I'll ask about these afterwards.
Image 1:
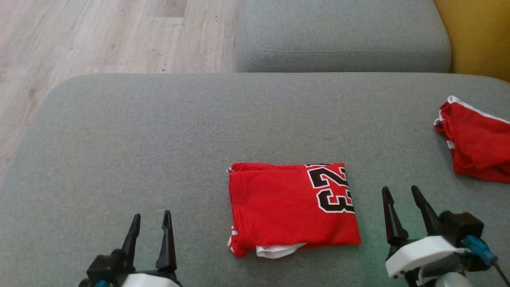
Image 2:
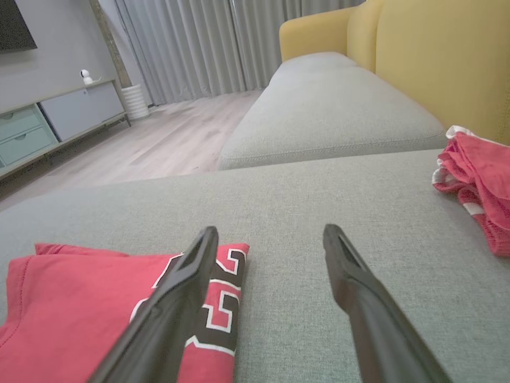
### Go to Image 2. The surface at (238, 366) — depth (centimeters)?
16.7 centimetres.

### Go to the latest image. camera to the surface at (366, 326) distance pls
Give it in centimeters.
6.4 centimetres.

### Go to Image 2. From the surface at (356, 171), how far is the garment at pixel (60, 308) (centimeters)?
35.5 centimetres.

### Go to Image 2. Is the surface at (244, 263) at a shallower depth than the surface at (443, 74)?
Yes.

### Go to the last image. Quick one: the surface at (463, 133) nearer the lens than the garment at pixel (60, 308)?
No.

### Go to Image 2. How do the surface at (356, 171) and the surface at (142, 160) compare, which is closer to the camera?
The surface at (356, 171).

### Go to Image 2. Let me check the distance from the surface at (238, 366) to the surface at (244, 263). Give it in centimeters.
8.8 centimetres.

